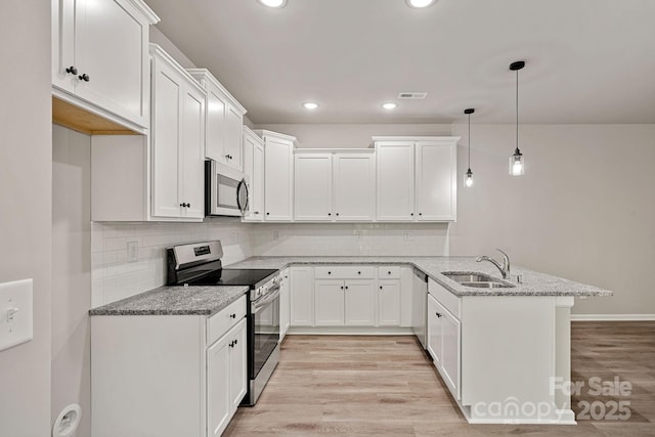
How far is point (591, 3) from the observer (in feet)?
7.16

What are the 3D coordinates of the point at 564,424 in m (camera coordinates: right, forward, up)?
(1.61, 2.39, -1.40)

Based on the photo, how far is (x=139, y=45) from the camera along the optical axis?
1.82 metres

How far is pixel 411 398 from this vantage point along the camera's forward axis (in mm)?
2746

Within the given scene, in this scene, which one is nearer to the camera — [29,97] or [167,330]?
[29,97]

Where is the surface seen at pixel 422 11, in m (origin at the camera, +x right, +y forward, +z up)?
(0.61, 2.26, 1.33)

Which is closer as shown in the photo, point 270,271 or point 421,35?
point 421,35

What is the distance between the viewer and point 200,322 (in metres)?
1.89

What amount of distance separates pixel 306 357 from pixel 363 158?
8.11 feet

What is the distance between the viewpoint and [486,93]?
3707 mm

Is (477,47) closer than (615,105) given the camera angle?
Yes

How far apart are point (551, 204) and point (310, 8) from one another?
4298 mm

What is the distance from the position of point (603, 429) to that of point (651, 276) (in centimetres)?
368

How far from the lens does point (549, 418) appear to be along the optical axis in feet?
7.86

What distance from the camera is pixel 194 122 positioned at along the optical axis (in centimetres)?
244

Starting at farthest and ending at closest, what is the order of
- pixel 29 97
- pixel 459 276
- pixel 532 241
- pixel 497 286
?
pixel 532 241 > pixel 459 276 > pixel 497 286 > pixel 29 97

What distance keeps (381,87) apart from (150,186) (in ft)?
8.11

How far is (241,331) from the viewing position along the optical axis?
2439mm

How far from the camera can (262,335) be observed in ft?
9.26

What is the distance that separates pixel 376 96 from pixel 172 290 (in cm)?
277

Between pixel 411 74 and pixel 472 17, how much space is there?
0.90 m

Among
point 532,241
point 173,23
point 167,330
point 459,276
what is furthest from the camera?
point 532,241

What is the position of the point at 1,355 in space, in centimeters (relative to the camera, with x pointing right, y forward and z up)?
(-60, 65, -25)
